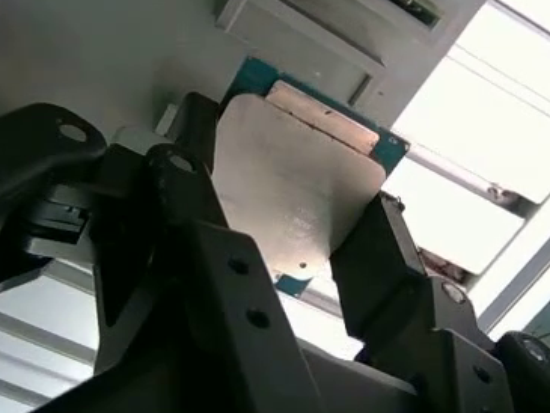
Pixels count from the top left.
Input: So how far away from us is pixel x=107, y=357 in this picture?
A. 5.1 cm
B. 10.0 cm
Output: B. 10.0 cm
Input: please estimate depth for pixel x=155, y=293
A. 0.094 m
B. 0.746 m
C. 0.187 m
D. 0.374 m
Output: A. 0.094 m
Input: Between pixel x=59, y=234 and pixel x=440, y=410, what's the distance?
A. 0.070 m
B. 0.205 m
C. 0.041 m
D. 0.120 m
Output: A. 0.070 m
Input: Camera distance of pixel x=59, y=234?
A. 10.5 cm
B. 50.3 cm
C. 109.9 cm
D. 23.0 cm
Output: A. 10.5 cm
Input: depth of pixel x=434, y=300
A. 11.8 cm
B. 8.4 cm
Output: A. 11.8 cm
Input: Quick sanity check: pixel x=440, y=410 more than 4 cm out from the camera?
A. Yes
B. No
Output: A. Yes
